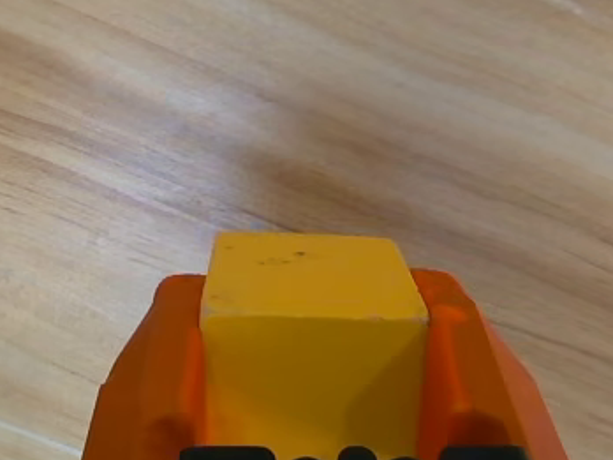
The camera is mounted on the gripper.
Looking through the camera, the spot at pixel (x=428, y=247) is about 22 cm away.
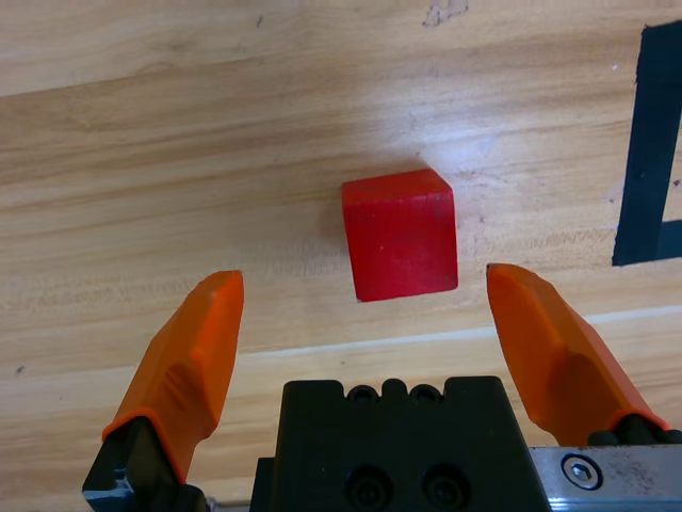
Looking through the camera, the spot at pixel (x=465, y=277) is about 21 cm away.
